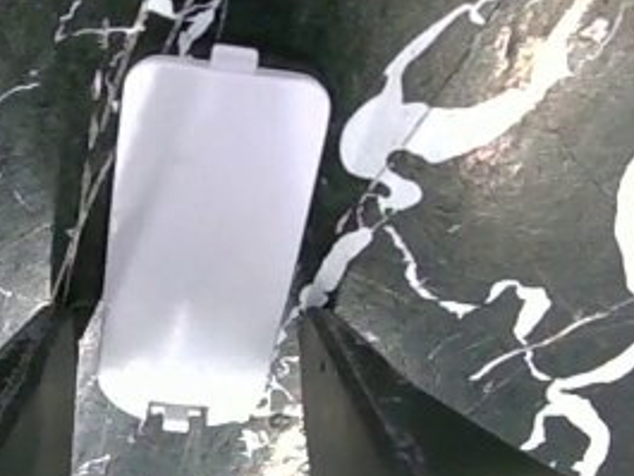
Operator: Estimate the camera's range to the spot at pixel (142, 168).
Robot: 12.5 cm
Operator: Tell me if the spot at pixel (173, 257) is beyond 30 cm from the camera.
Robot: no
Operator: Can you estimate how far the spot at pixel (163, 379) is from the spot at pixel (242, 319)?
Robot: 1.8 cm
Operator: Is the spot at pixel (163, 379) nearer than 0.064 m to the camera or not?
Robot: no
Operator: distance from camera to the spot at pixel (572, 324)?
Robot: 15.5 cm
